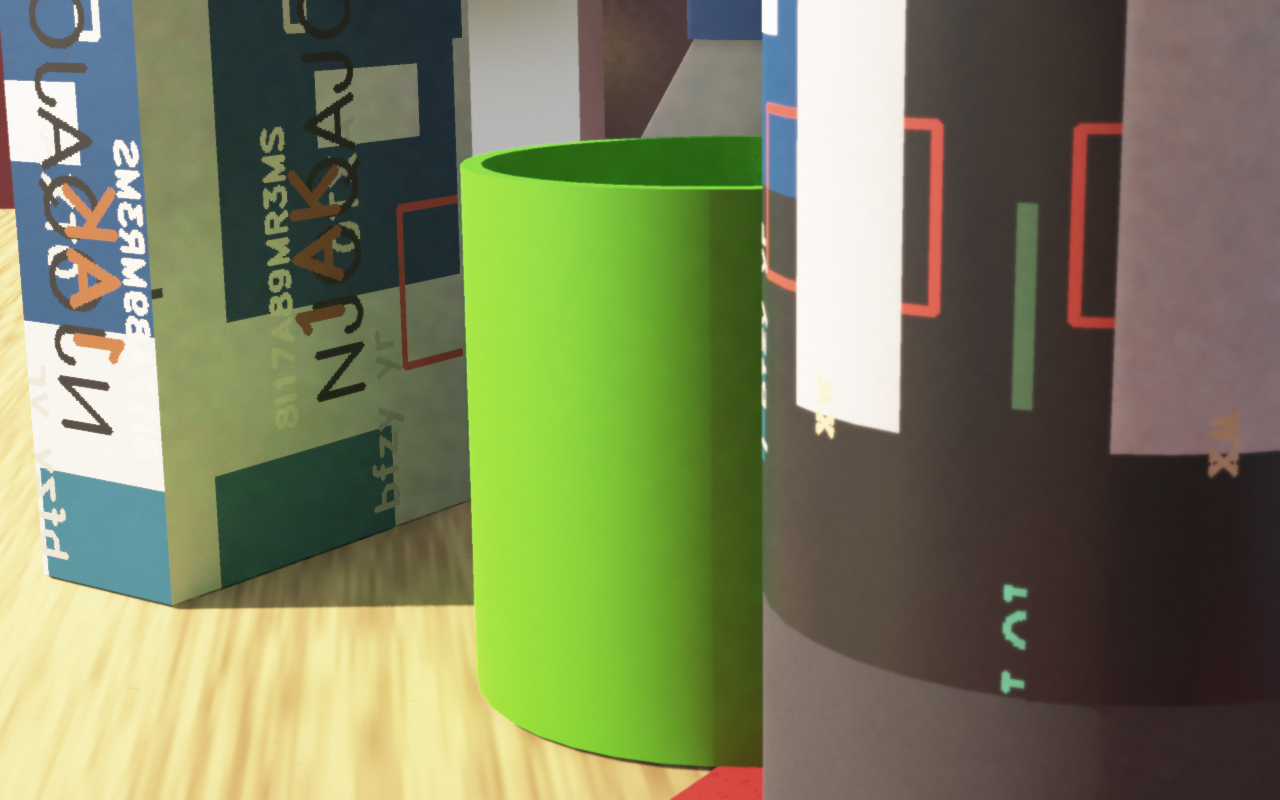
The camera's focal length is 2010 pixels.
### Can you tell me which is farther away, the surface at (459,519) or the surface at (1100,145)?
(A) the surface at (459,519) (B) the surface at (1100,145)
(A) the surface at (459,519)

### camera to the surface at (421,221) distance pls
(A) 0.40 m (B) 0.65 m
(A) 0.40 m

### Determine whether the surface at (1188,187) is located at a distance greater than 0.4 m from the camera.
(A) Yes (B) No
(B) No

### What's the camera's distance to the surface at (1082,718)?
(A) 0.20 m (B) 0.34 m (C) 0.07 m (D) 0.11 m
(A) 0.20 m

